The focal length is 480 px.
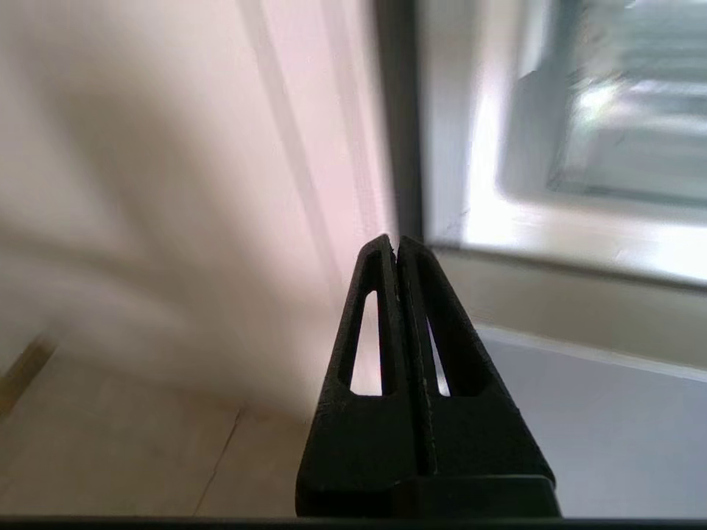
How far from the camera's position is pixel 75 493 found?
3.609 ft

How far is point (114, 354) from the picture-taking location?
3.635 ft

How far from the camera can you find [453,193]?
0.337 meters

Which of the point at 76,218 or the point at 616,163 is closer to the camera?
the point at 616,163

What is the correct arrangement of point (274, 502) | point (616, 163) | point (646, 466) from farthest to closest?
1. point (274, 502)
2. point (646, 466)
3. point (616, 163)

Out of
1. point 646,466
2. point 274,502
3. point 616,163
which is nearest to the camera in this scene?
point 616,163

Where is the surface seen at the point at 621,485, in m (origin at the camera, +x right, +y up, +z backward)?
(0.275, -0.226, -0.487)

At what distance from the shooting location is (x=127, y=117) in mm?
401

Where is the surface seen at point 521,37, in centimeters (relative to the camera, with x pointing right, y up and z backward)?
(8.3, 11.3, -23.7)

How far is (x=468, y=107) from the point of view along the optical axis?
0.277 meters

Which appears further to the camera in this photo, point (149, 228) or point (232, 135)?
point (149, 228)

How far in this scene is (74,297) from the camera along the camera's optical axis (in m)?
0.851

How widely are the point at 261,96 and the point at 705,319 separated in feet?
1.085

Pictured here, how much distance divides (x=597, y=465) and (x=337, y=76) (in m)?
0.433

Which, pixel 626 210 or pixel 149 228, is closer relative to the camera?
pixel 626 210

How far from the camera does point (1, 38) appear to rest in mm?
368

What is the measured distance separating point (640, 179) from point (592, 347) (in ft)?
0.357

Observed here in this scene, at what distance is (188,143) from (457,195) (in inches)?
9.03

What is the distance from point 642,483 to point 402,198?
1.225 feet

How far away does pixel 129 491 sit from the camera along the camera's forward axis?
3.543ft

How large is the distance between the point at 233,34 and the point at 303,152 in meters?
0.098

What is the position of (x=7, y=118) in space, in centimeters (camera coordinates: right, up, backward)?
(-33.1, 14.0, -45.6)

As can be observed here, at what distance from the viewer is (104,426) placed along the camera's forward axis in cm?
118.0
